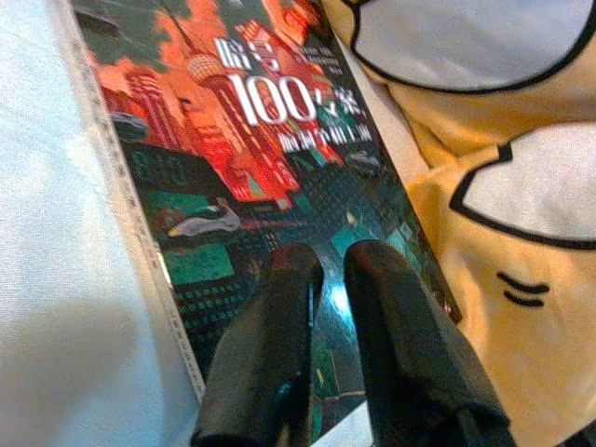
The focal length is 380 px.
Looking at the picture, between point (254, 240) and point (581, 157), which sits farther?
point (581, 157)

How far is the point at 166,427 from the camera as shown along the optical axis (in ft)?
0.390

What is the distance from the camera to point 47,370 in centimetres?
10.2

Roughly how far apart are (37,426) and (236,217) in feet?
0.276

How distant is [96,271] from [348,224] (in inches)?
4.24

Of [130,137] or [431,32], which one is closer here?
[130,137]

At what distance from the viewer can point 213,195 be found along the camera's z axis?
5.59 inches

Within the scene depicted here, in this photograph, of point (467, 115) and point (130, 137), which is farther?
point (467, 115)

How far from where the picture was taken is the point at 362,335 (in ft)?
0.268

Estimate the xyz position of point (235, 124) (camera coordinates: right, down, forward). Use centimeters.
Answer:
(-2.7, -4.1, 15.8)

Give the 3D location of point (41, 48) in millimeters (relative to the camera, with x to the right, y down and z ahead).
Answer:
(-84, -57, 123)

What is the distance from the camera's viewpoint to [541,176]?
19.6 cm

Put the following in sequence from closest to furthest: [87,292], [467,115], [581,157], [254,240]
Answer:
[87,292] < [254,240] < [581,157] < [467,115]

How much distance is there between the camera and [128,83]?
0.135 meters

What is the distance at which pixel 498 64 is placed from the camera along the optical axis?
0.220 m

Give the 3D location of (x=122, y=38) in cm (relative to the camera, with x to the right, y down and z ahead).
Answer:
(-6.6, -6.8, 13.9)

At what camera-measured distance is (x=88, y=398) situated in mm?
107

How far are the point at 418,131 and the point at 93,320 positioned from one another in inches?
9.75

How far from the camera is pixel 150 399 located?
0.117 m

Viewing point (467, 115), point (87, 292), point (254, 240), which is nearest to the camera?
point (87, 292)

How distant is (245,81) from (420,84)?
0.443 feet

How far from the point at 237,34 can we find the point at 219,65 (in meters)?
0.023

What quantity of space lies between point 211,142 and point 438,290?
0.461 feet
